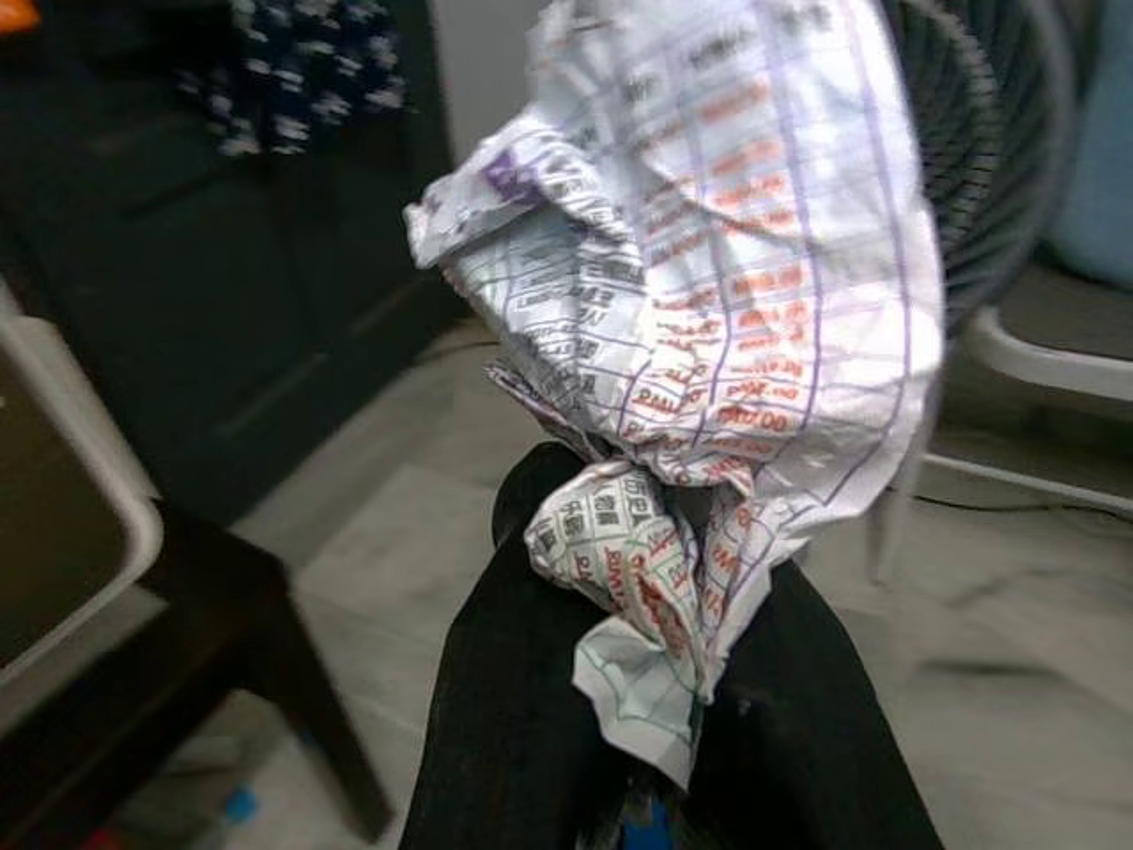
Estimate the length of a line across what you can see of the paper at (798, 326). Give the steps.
Real span ≈ 4.1 cm
Edge pixels: (543, 422), (939, 273)
Span in the image = √((939 - 543)² + (422 - 273)²) = 423 px
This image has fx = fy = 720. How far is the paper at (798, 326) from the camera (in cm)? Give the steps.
Depth = focal length × real span / span in the image = 720 × 4.1 / 423 = 7.0 cm
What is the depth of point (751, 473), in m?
0.065
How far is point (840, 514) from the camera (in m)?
0.068
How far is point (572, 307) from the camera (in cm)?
7.4
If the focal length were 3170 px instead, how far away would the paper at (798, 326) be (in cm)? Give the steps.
Depth = focal length × real span / span in the image = 3170 × 4.1 / 423 = 30.7 cm
